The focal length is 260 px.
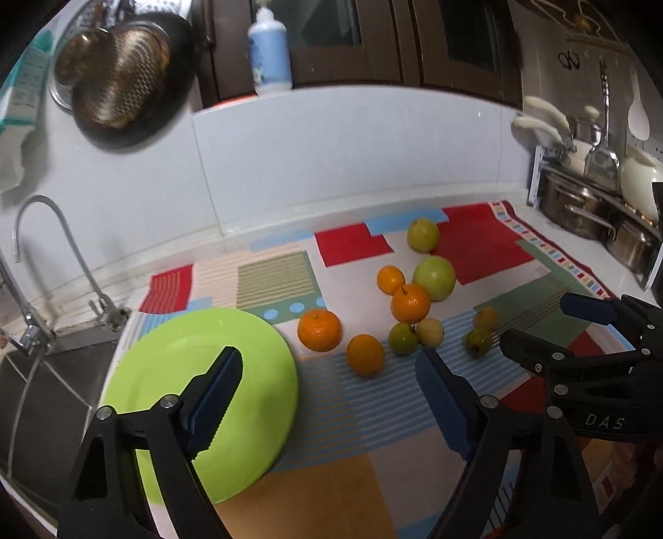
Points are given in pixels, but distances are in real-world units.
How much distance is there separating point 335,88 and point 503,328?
0.391 meters

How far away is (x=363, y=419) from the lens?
0.587ft

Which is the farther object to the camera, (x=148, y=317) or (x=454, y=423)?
(x=148, y=317)

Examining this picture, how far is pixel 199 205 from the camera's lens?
355 mm

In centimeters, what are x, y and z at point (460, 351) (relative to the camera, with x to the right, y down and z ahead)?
(12.7, 6.7, 21.6)

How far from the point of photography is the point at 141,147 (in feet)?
0.881

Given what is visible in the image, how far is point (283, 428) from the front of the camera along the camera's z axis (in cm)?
16.1

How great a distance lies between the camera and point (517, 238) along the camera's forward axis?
0.365m

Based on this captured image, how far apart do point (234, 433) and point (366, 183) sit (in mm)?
400

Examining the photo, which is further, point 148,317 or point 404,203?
point 404,203

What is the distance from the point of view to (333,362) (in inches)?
8.94

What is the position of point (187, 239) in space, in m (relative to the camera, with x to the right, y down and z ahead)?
(-0.237, -0.070, 0.378)

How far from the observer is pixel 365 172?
394mm

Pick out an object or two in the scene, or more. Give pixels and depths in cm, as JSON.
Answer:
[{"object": "green plate", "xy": [166, 365], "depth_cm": 22.7}]

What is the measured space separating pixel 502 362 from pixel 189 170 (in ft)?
1.532

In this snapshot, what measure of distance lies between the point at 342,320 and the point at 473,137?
447 millimetres

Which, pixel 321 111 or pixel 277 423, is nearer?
pixel 277 423

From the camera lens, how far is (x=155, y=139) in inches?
10.64
